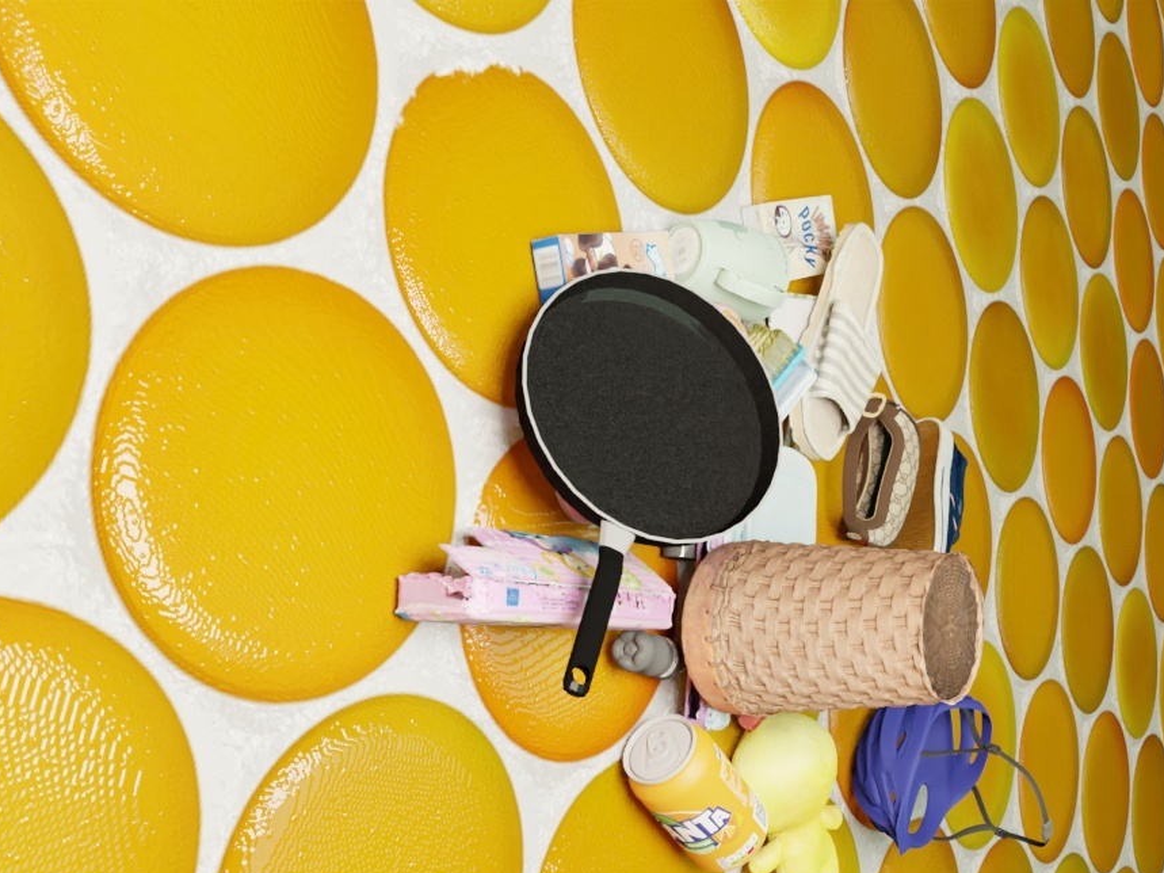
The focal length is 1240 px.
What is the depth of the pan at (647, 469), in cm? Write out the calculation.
Opposite edges: (528, 328), (588, 690)
True size ≈ 27.3 cm
Apparent size = √((588 - 528)² + (690 - 328)²) = 367 px
Depth = focal length × true size / apparent size = 1240 × 27.3 / 367 = 92.2 cm
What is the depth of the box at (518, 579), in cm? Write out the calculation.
Opposite edges: (399, 577), (672, 589)
True size ≈ 20.3 cm
Apparent size = √((672 - 399)² + (589 - 577)²) = 273 px
Depth = focal length × true size / apparent size = 1240 × 20.3 / 273 = 92.2 cm
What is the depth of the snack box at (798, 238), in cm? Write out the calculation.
Opposite edges: (742, 221), (835, 221)
True size ≈ 9.7 cm
Apparent size = 835 - 742 = 93 px
Depth = focal length × true size / apparent size = 1240 × 9.7 / 93 = 129.3 cm
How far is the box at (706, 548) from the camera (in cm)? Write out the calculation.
Opposite edges: (716, 536), (705, 727)
True size ≈ 17.3 cm
Apparent size = √((716 - 705)² + (727 - 536)²) = 191 px
Depth = focal length × true size / apparent size = 1240 × 17.3 / 191 = 112.3 cm
